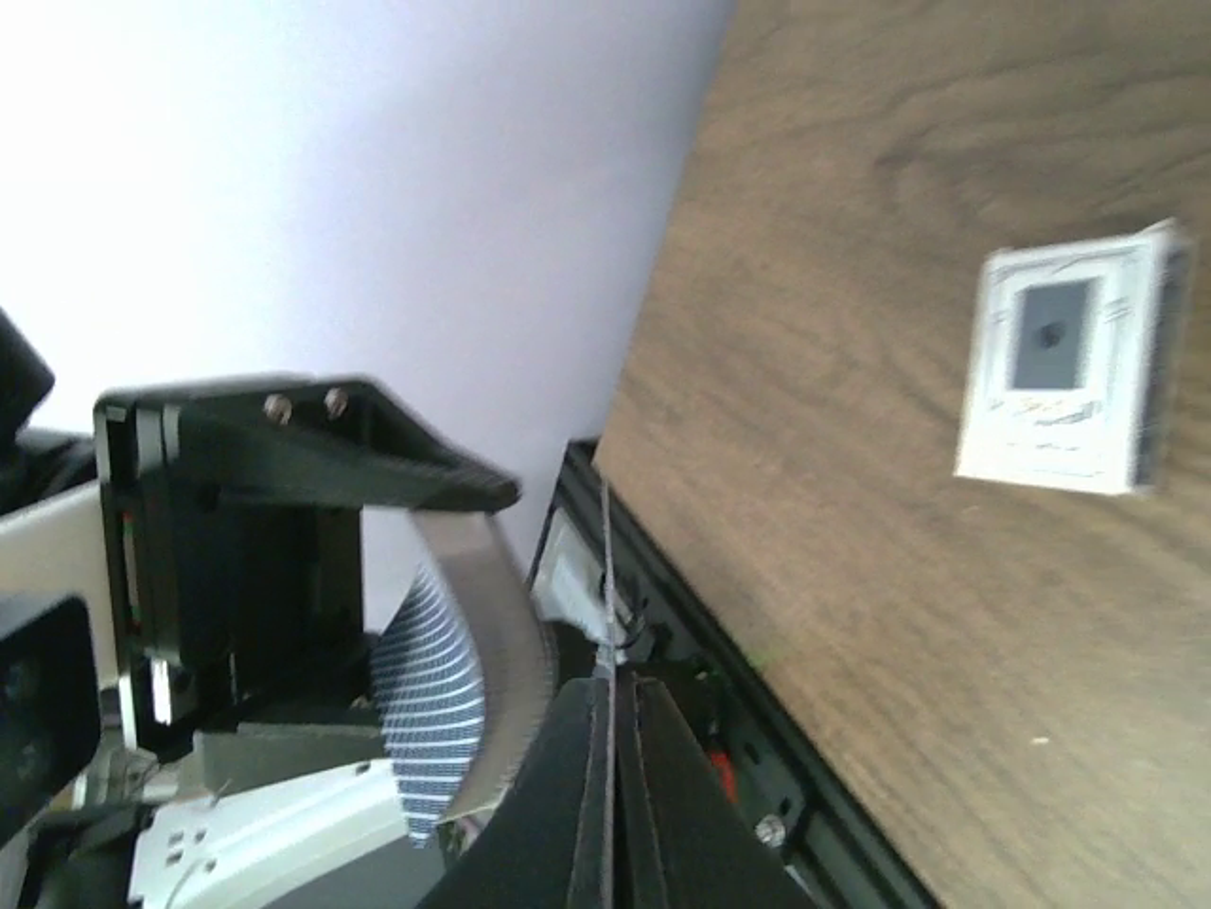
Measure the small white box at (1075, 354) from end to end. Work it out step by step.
Physical size ≈ 8.9 cm
Opposite edges: (1058, 487), (1090, 241)
Size in pixels = √((1090 - 1058)² + (487 - 241)²) = 248 px
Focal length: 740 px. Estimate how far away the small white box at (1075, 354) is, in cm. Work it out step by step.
Depth = focal length × physical size / size in pixels = 740 × 8.9 / 248 = 26.6 cm
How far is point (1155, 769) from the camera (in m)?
0.25
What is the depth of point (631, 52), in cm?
57.1
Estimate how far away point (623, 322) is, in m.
0.68
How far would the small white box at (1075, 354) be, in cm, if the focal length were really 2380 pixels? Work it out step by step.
Depth = focal length × physical size / size in pixels = 2380 × 8.9 / 248 = 85.4 cm
